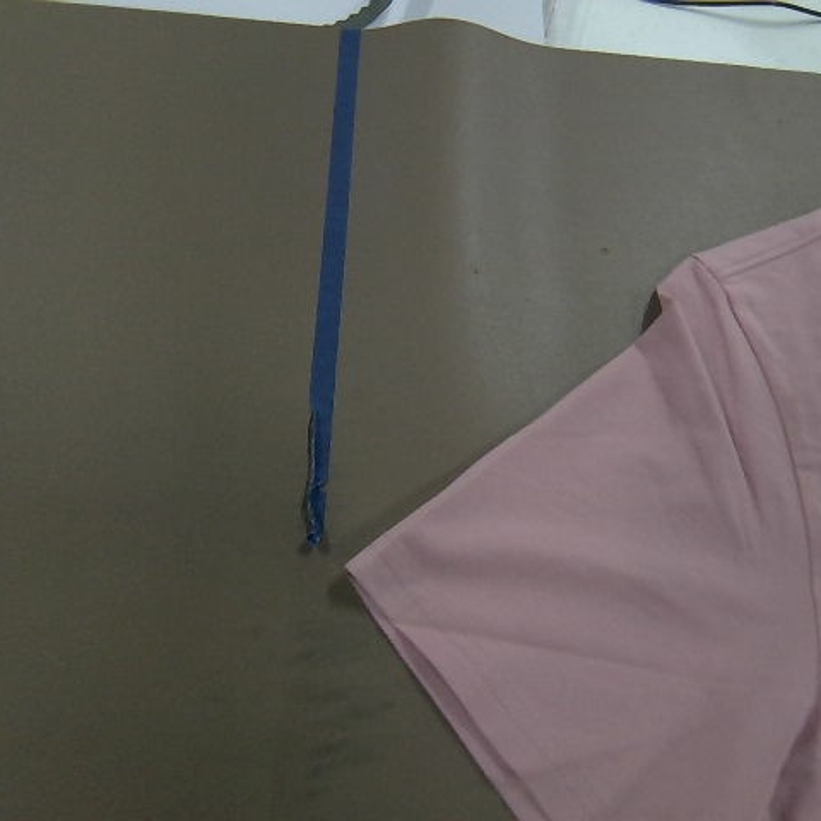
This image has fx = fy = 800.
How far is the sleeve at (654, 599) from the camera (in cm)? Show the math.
Actual span ~ 15.4 cm
Edges: (528, 427), (779, 769)
Span in pixels = sqrt((779 - 528)**2 + (769 - 427)**2) = 424 px
Distance from the camera = focal length * actual span / span in pixels = 800 * 15.4 / 424 = 29.1 cm
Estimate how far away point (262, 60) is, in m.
0.38
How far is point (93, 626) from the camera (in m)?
0.28
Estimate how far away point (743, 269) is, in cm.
36.3
